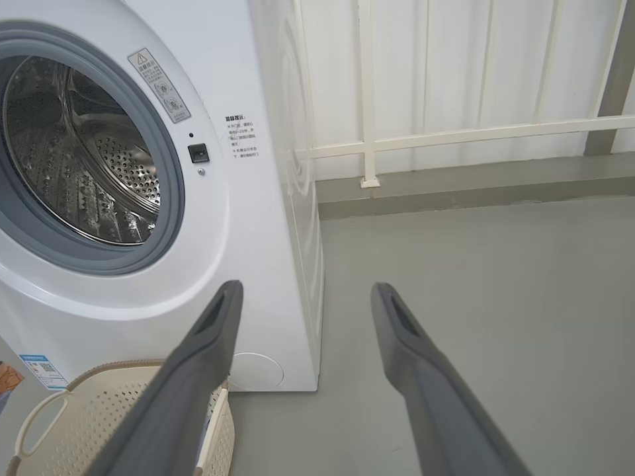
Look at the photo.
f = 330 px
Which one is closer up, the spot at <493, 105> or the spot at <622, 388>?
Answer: the spot at <622, 388>
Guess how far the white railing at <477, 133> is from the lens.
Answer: 1.108 m
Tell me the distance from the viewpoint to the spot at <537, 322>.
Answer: 0.665 m
